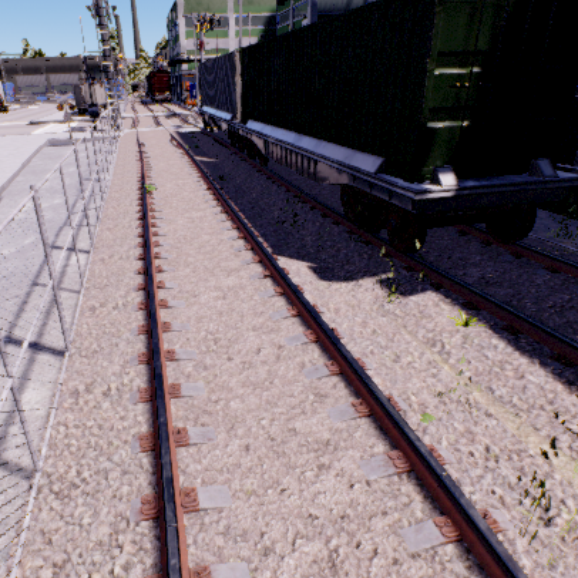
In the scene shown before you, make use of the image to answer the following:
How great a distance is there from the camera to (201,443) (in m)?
4.06

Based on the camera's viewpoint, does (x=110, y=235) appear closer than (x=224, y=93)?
Yes

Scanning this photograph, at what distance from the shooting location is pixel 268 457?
398 cm

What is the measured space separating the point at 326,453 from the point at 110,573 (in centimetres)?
198

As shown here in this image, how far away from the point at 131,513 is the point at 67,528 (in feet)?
1.65

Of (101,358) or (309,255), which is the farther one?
(309,255)

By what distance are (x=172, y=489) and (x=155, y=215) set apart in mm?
8799

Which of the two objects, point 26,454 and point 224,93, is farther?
point 224,93

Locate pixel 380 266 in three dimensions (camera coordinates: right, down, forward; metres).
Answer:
(1.53, -0.37, 8.20)

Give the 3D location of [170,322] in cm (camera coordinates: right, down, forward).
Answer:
(-164, 46, 601)

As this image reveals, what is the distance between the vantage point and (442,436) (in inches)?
172

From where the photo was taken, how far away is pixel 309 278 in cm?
772

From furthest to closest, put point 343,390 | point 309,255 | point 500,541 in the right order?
point 309,255, point 343,390, point 500,541

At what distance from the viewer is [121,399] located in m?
4.59

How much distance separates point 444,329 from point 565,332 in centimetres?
140

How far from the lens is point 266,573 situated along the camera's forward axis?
9.95ft

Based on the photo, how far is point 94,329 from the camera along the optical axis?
19.8ft

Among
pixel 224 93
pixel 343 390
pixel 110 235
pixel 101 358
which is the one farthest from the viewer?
pixel 224 93

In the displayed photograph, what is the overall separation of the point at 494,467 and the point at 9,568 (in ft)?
12.8

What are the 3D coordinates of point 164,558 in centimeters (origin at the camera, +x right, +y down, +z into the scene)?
(-86, 185, 298)

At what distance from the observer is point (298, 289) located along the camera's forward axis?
671 centimetres

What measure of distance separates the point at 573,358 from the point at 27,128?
155 ft

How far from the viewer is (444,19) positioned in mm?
6629
